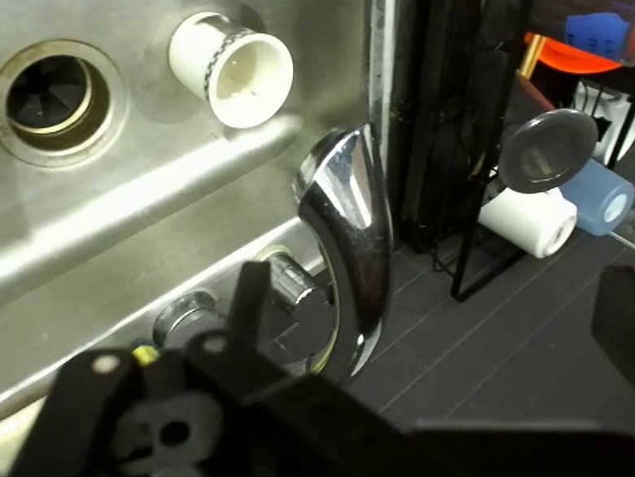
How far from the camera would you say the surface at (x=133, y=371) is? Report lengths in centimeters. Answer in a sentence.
The distance between the camera and the surface at (x=133, y=371) comes out to 10.5 cm.
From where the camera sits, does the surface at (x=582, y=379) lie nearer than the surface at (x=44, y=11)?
nope
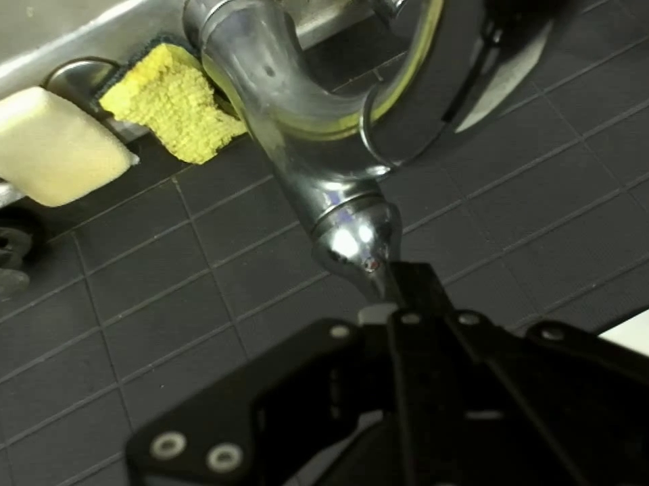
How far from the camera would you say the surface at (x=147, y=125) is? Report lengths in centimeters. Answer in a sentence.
The distance between the camera and the surface at (x=147, y=125) comes out to 32.0 cm.
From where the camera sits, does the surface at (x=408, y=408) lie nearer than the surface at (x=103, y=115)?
yep
